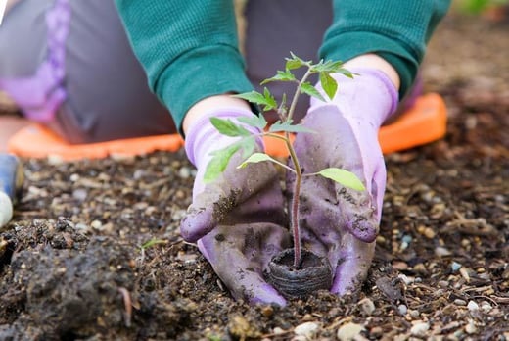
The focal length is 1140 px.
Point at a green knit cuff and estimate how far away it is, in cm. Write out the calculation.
Location: (201, 78)
Edges: (160, 98), (242, 59)
Size in the image = √((242 - 160)² + (98 - 59)²) = 91 px
True size ≈ 8.3 cm
Distance from the camera = focal length · true size / size in the image = 1140 · 8.3 / 91 = 104.0 cm
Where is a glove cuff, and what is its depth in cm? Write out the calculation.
Location: (363, 95)
Edges: (317, 88), (397, 100)
Size in the image = √((397 - 317)² + (100 - 88)²) = 81 px
True size ≈ 7.1 cm
Distance from the camera = focal length · true size / size in the image = 1140 · 7.1 / 81 = 99.9 cm
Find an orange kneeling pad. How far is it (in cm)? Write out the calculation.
Location: (390, 137)
Edges: (11, 149), (445, 125)
Size in the image = √((445 - 11)² + (149 - 125)²) = 435 px
True size ≈ 50.2 cm
Distance from the camera = focal length · true size / size in the image = 1140 · 50.2 / 435 = 131.6 cm
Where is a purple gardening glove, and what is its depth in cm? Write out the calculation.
Location: (349, 151)
Edges: (334, 292), (353, 71)
Size in the image = √((353 - 334)² + (292 - 71)²) = 222 px
True size ≈ 18.4 cm
Distance from the camera = focal length · true size / size in the image = 1140 · 18.4 / 222 = 94.5 cm
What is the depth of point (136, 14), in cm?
107.3
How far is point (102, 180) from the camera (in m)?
1.18
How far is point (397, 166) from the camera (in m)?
1.26
